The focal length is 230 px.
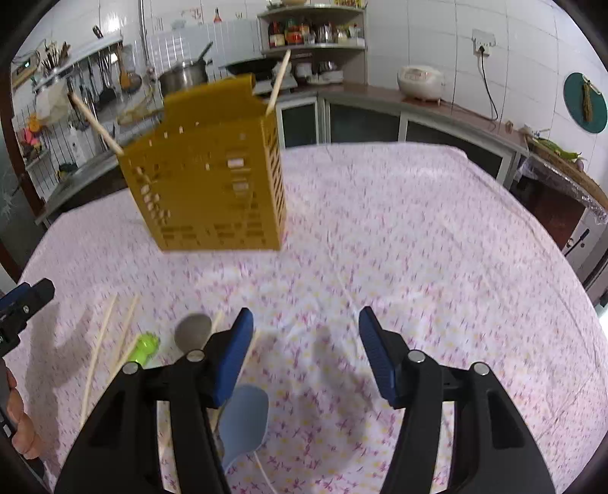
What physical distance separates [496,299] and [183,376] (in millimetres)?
255

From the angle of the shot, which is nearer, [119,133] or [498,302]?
[498,302]

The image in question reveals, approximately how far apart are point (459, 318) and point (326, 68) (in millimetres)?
1864

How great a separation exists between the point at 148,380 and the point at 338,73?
1.946 m

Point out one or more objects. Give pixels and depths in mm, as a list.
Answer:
- basket (213, 182): 185 mm
- spoon (193, 333): 170 mm

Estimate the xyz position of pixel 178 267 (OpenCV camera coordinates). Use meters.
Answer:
(-0.135, 0.019, 0.226)

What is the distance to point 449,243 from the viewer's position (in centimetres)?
22.8

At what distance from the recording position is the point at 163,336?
170mm

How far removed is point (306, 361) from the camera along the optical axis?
0.514ft

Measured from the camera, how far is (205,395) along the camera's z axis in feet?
0.201

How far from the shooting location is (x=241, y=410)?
126 mm

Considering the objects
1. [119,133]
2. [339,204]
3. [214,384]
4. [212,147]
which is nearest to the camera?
[214,384]

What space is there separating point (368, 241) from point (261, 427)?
196mm

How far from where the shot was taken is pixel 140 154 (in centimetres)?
16.0

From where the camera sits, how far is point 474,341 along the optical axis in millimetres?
148

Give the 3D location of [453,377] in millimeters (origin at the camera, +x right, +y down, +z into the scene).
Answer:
(56, 48, 65)

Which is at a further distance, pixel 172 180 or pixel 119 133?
pixel 119 133

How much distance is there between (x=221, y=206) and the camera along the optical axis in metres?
0.202
